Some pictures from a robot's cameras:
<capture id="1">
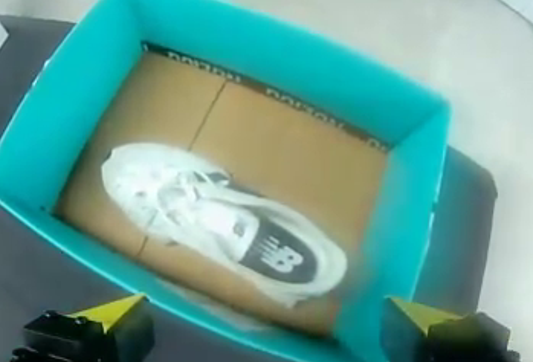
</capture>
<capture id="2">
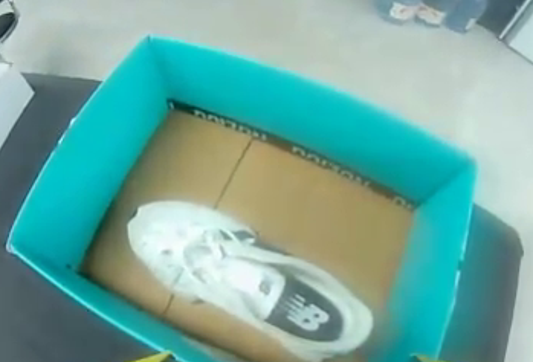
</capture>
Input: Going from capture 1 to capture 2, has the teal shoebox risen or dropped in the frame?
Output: dropped
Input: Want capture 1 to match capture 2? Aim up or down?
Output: up
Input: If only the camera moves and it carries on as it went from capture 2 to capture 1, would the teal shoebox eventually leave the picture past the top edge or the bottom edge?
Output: the top edge
